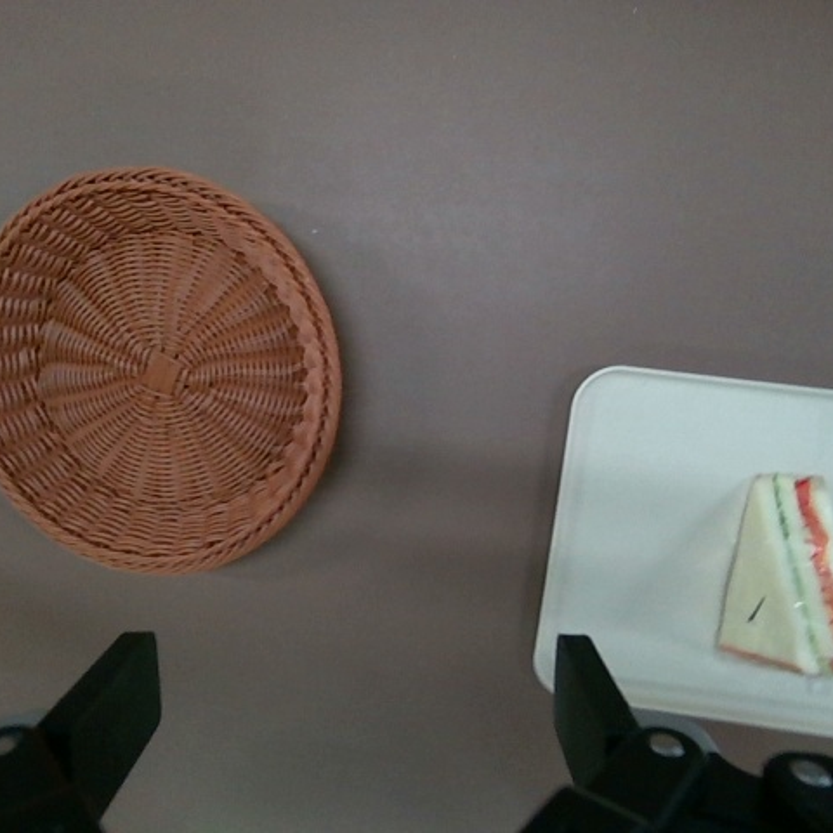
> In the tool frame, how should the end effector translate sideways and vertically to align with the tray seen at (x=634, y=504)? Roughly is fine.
Shift 0.18 m to the right and 0.07 m down.
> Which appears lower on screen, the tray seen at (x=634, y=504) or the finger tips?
The finger tips are lower in the photo.
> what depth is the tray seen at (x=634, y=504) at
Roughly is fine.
0.51 m or so.
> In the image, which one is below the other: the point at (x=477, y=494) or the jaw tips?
In the image, the jaw tips are below the point at (x=477, y=494).
